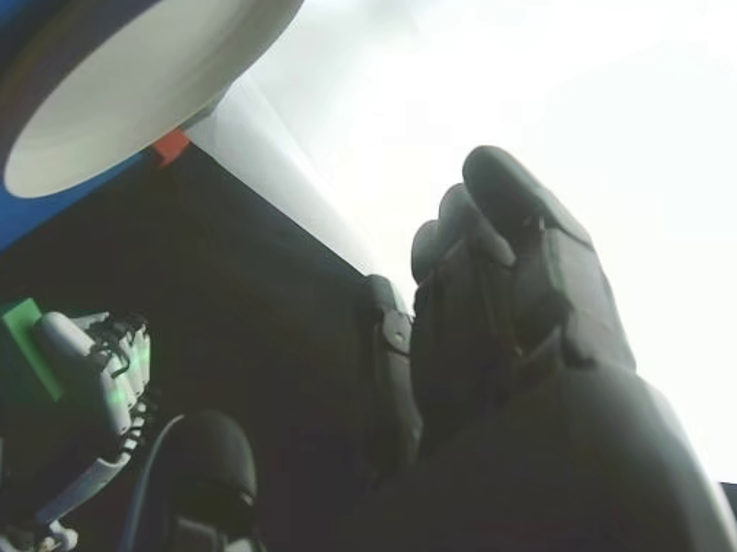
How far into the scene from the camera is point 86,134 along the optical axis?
0.313 m

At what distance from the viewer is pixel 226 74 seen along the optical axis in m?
0.360

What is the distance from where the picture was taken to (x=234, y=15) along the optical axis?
318mm

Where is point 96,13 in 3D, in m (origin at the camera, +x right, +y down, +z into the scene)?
(-0.096, -0.093, 0.180)

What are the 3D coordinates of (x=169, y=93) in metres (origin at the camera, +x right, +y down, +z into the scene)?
(-0.139, -0.129, 0.355)

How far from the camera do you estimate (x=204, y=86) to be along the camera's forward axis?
14.23 inches

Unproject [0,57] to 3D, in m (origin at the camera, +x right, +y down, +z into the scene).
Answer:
(-0.142, -0.085, 0.198)

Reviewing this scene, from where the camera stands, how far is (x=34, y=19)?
0.191m

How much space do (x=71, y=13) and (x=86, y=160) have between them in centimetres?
16.1

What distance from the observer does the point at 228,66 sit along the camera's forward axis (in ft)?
1.165

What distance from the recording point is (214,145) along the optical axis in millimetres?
559

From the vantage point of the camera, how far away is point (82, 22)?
0.181 metres

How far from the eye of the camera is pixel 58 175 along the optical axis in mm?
302
